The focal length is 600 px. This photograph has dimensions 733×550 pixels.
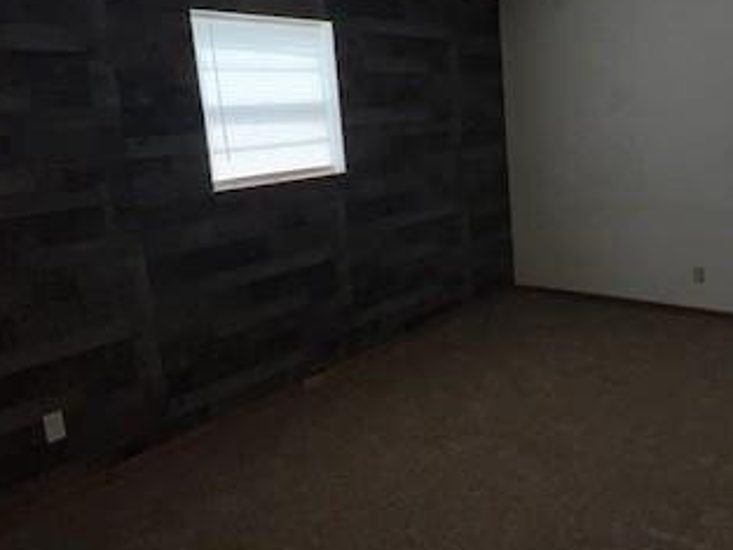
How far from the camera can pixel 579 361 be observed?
10.9 ft

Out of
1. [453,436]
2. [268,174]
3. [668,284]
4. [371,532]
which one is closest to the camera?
[371,532]

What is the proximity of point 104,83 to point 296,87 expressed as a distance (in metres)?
1.03

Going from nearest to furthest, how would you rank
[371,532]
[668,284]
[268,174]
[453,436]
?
[371,532]
[453,436]
[268,174]
[668,284]

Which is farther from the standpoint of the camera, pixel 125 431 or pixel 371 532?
pixel 125 431

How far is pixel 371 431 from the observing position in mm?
2840

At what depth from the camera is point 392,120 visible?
12.2 feet

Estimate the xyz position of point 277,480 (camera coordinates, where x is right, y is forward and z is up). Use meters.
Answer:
(-0.33, 2.53, -0.81)

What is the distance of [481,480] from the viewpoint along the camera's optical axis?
7.71ft

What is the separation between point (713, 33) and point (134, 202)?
130 inches

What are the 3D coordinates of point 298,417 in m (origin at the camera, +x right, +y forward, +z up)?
(-0.31, 3.06, -0.68)

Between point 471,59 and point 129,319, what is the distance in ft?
9.37

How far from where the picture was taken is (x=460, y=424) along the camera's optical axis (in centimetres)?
280

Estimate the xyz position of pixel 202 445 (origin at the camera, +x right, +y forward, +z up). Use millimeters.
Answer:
(-720, 2901, -761)

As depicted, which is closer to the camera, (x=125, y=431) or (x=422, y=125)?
(x=125, y=431)

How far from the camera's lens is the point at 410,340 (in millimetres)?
3931

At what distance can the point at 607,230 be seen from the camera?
4134 mm

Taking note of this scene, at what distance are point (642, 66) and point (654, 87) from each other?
16cm

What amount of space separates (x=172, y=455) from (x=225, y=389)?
405mm

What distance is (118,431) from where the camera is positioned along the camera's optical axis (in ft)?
9.17

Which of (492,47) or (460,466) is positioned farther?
(492,47)

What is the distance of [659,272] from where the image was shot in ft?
12.9

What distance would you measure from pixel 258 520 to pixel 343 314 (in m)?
1.50
